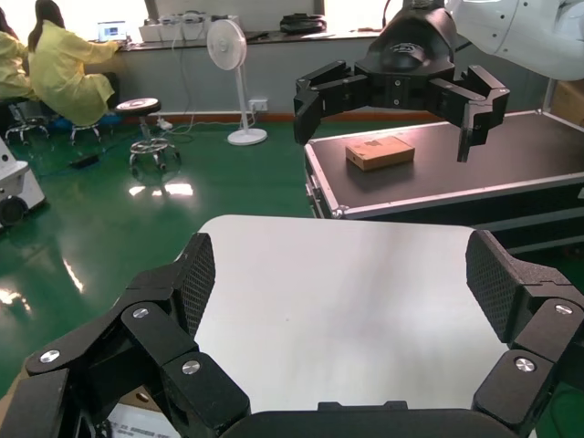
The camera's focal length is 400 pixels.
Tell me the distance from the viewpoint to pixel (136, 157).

~328 centimetres

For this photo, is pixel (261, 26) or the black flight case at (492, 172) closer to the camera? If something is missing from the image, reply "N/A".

the black flight case at (492, 172)

